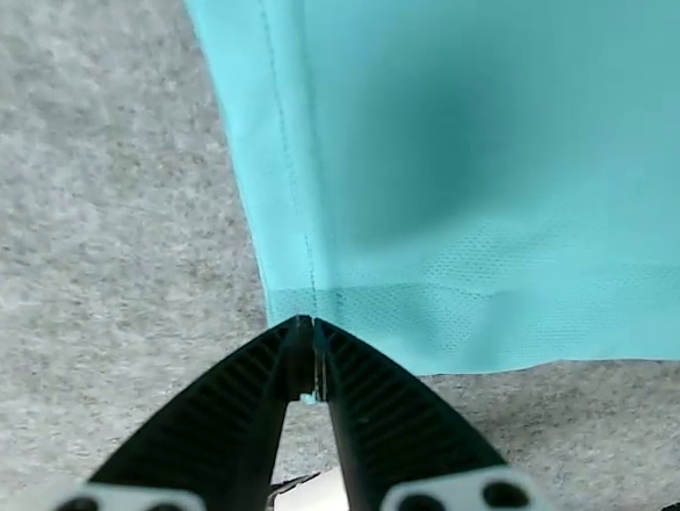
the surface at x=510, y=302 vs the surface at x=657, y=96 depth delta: 3 cm
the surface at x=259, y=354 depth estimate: 11 cm
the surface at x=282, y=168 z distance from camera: 13 cm
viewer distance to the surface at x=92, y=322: 17 cm
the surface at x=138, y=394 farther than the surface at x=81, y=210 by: 5 cm
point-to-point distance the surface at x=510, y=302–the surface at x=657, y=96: 7 cm
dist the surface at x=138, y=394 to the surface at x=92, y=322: 4 cm
